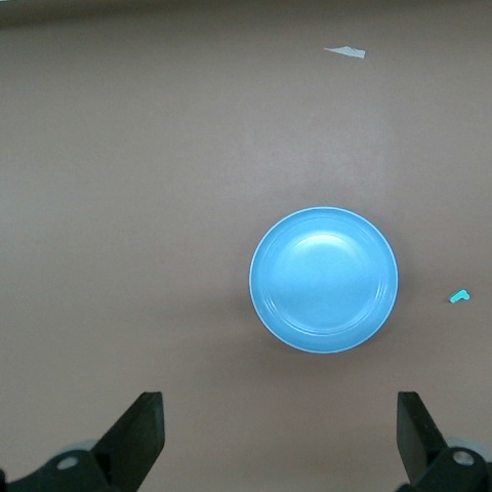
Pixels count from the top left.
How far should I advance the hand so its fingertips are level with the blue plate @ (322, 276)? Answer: Looks like 38.1 centimetres.
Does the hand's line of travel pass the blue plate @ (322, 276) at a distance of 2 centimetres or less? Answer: no
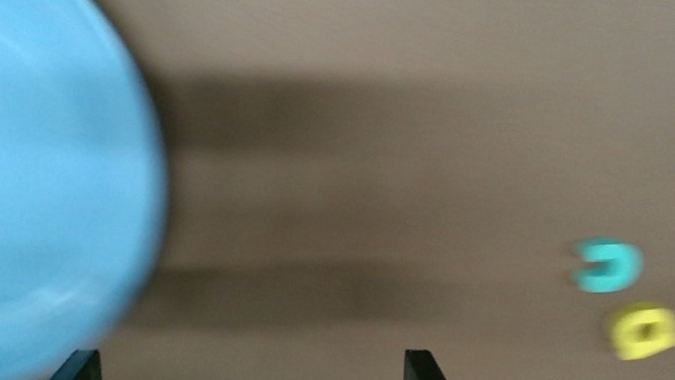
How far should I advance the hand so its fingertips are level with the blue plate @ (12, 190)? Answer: Looks like 4.9 centimetres.
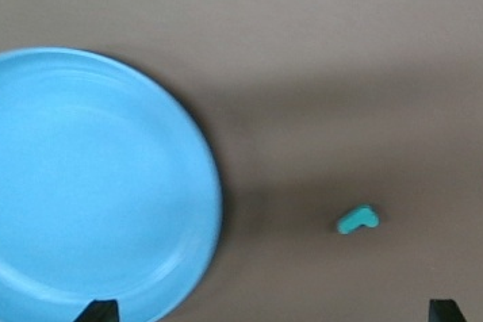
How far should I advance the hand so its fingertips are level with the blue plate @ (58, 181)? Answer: Looks like 18.2 centimetres.
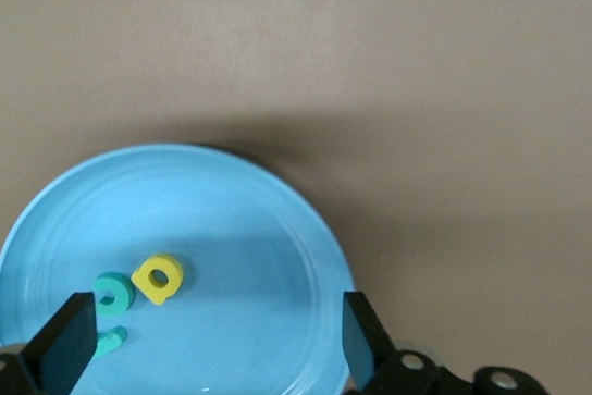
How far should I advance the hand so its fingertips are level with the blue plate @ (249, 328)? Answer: Looks like 7.5 centimetres.
